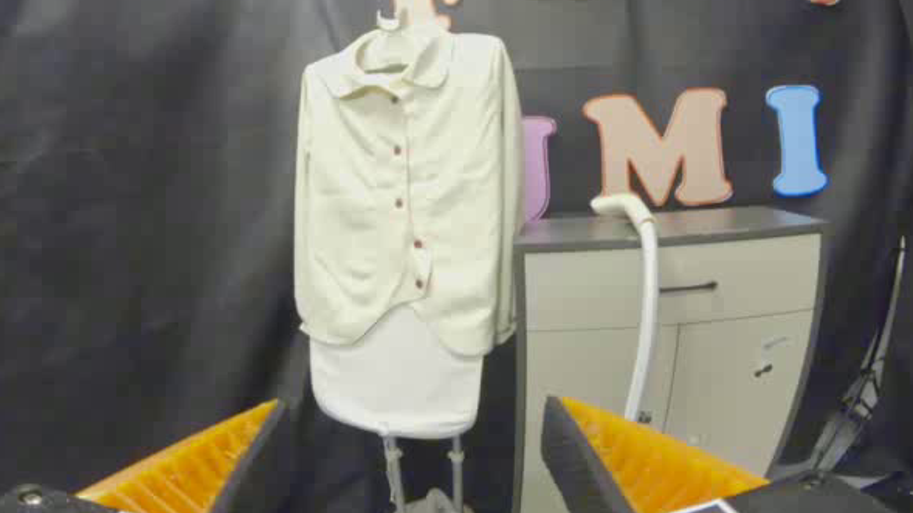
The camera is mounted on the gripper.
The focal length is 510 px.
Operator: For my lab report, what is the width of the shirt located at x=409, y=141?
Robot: 15.9 inches.
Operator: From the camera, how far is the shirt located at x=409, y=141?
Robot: 33.6 inches.
